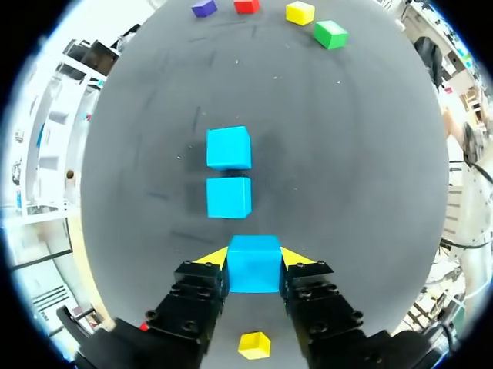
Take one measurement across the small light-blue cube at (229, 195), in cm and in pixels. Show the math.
Physical span ≈ 3.0 cm
Edge pixels: (229, 177), (229, 217)
Span in the image = 217 - 177 = 40 px
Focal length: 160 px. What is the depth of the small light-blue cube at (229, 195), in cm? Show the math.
Distance from the camera = focal length × physical span / span in the image = 160 × 3.0 / 40 = 12.0 cm
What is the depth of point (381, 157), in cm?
13.0
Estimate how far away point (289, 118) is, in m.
0.142
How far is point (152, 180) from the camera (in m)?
0.160
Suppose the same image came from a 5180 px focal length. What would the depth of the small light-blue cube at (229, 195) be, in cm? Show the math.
Distance from the camera = focal length × physical span / span in the image = 5180 × 3.0 / 40 = 388.5 cm
